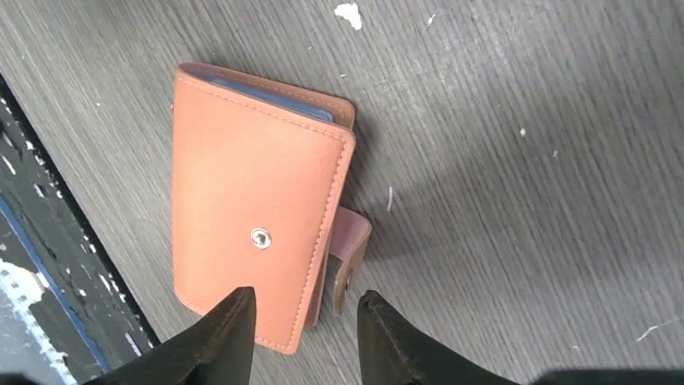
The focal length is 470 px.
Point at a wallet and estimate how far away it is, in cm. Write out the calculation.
Pixel: (262, 225)
Endpoints: (271, 81), (271, 348)
Apparent size = 348 − 81 = 267 px
Real size ≈ 11.2 cm
Depth = focal length × real size / apparent size = 470 × 11.2 / 267 = 19.7 cm
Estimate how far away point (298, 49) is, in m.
0.169
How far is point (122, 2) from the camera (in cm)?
19.6
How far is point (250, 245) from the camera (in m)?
0.191
